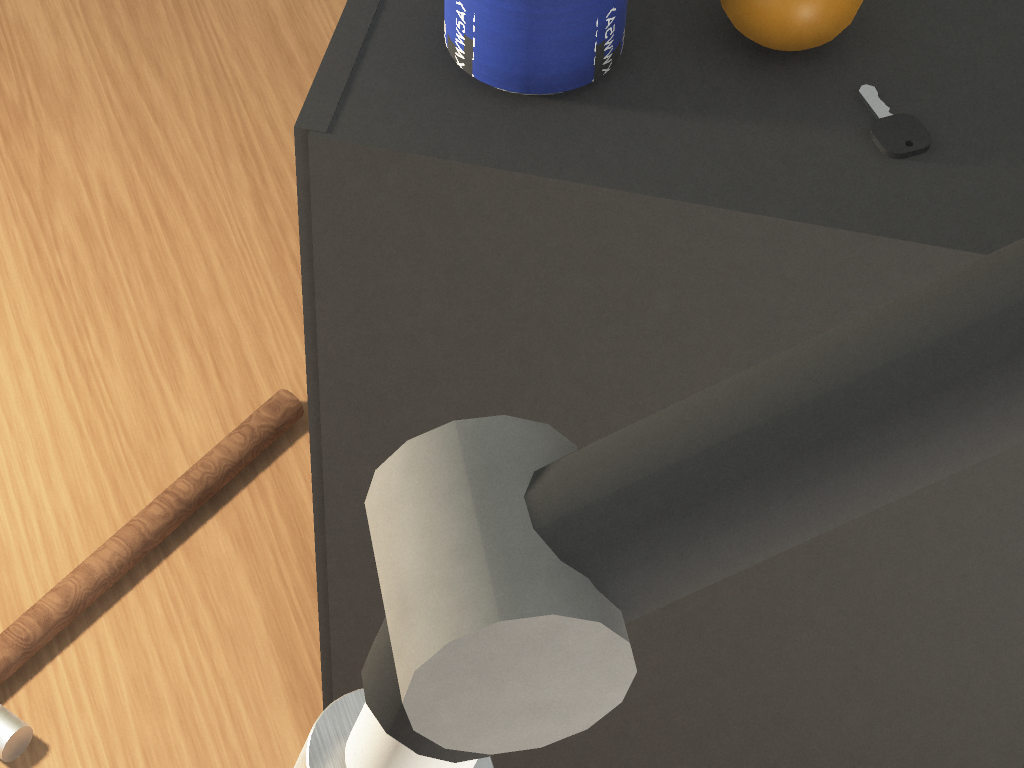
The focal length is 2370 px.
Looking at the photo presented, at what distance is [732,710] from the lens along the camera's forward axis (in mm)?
1365

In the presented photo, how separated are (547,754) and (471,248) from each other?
425mm

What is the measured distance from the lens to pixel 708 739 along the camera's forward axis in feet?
4.565

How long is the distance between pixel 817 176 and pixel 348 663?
0.479 metres

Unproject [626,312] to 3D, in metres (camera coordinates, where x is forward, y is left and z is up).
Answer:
(1.142, -0.055, 0.034)

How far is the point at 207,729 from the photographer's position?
1.516 metres

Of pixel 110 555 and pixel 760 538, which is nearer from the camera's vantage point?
pixel 760 538

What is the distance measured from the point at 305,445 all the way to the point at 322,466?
39.1cm

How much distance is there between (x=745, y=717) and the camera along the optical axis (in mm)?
1367

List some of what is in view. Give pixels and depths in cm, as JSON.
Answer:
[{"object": "key", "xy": [894, 128], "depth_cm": 111.2}]

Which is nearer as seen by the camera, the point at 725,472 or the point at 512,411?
the point at 725,472

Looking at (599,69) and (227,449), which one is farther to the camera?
(227,449)

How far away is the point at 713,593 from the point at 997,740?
189mm

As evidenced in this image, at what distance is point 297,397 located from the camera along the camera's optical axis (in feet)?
5.596

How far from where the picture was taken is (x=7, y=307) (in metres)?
1.756

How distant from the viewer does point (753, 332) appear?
3.715 ft

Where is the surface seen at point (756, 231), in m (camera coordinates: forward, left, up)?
(1.084, -0.112, 0.070)

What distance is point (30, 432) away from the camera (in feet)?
5.499
